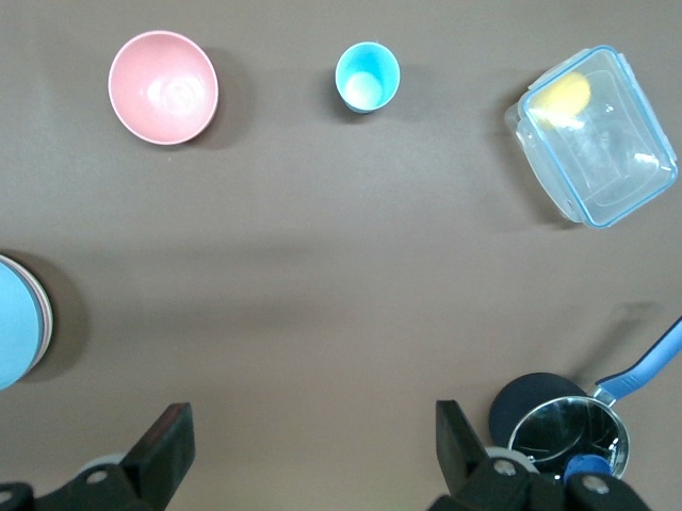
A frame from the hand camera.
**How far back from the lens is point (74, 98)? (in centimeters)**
The depth is 56.8 centimeters.

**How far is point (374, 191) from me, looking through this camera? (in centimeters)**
It's 59.3 centimeters away.

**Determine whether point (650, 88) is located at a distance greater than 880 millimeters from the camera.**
No

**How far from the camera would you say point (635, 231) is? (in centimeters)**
About 60.8 centimeters.

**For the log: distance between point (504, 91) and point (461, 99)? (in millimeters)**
Around 61 millimeters, point to point.

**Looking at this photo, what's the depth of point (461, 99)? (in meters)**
The depth is 0.575 meters.

